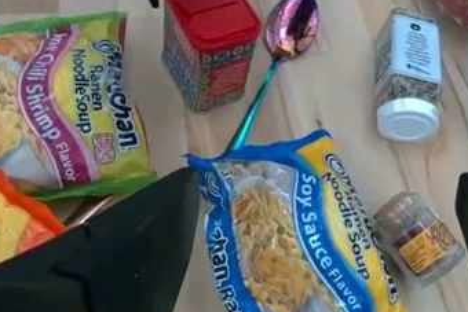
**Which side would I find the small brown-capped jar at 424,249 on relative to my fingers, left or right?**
I'm going with right.

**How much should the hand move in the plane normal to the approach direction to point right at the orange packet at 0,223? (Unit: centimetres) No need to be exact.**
Shift 16 cm left and 8 cm down.

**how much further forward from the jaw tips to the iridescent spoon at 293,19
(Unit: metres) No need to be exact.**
0.28 m more.

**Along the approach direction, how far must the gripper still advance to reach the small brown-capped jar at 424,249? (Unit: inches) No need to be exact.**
Close to 5 in.

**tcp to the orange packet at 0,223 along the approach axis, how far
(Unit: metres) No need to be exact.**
Around 0.09 m to go.

